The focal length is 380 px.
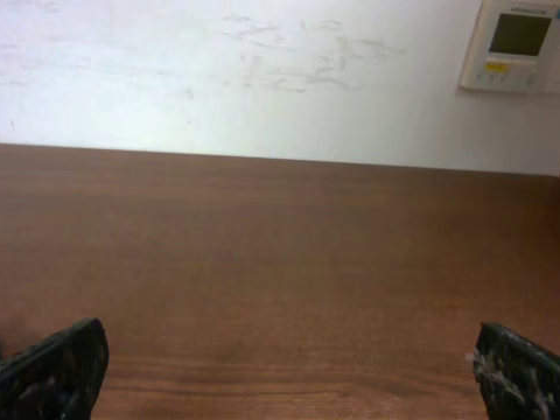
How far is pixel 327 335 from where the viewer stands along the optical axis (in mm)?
316

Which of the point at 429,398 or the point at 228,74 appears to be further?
the point at 228,74

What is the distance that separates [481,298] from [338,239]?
0.519 ft

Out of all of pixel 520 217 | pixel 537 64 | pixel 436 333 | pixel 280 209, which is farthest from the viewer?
pixel 537 64

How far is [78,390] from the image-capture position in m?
0.084

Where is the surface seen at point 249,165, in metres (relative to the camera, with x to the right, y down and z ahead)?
(-0.048, -0.071, 0.598)

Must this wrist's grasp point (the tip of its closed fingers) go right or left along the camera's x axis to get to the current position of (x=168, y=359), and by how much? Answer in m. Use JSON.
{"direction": "left", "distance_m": 0.086}

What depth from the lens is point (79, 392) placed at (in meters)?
0.085

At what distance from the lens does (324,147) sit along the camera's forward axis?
0.624 metres

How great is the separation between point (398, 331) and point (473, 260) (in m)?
0.161

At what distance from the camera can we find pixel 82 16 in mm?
513

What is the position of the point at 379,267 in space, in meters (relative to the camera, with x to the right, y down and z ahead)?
(0.106, 0.061, 0.400)

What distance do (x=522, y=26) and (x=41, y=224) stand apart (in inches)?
26.76

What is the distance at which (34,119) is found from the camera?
58.1cm

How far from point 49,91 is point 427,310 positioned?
0.585 m

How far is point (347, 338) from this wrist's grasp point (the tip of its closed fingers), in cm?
23.7

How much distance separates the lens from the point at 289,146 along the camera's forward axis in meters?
0.620

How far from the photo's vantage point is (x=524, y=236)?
47.8 cm

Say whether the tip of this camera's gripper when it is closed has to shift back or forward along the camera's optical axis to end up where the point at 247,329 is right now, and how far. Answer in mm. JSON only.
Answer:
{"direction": "forward", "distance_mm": 221}

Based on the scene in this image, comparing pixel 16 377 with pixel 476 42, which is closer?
pixel 16 377

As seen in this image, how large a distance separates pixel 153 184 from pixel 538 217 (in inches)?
21.39

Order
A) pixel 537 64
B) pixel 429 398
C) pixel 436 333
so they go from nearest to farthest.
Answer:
pixel 429 398, pixel 436 333, pixel 537 64

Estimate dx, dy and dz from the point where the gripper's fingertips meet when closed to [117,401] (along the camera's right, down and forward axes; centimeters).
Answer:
(-11.1, 9.3, 16.0)

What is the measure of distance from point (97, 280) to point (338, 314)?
0.223 m

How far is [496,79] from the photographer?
1.859ft

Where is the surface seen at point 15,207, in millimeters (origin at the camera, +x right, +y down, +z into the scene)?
(-307, -3, 447)

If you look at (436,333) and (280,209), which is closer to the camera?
(436,333)
